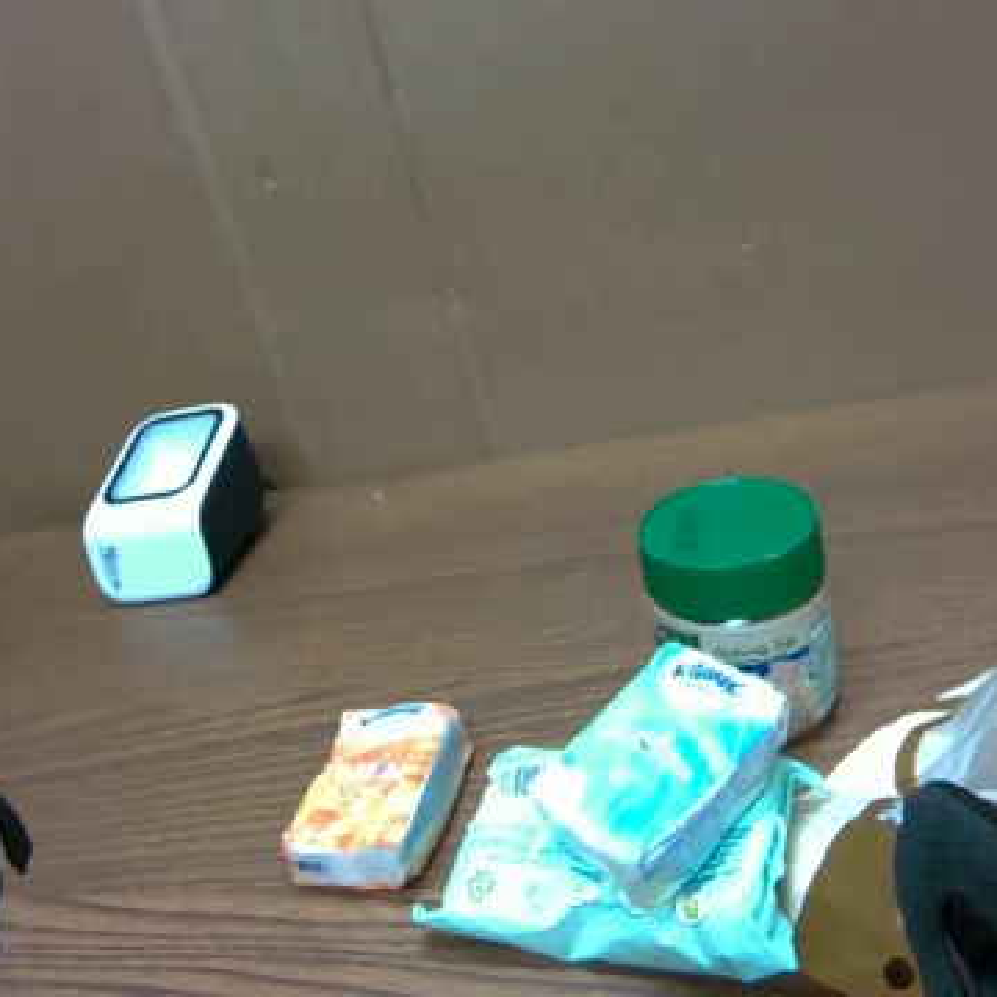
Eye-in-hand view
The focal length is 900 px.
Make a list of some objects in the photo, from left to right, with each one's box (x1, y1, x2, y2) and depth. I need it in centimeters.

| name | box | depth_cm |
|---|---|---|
| white and black device | [83, 404, 266, 604] | 56.1 |
| orange and white packet | [282, 703, 474, 889] | 32.7 |
| teal tissue packet | [413, 748, 820, 983] | 28.8 |
| teal tissue packet | [532, 643, 789, 911] | 26.5 |
| jar with green lid | [640, 476, 836, 737] | 30.6 |

